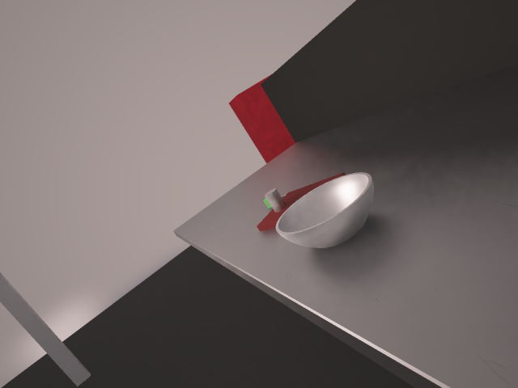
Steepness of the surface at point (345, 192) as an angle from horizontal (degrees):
57
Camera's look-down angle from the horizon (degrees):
11
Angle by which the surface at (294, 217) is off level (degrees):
65
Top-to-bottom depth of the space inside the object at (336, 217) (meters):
0.050
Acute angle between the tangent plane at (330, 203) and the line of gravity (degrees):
38
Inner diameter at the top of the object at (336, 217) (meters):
0.148
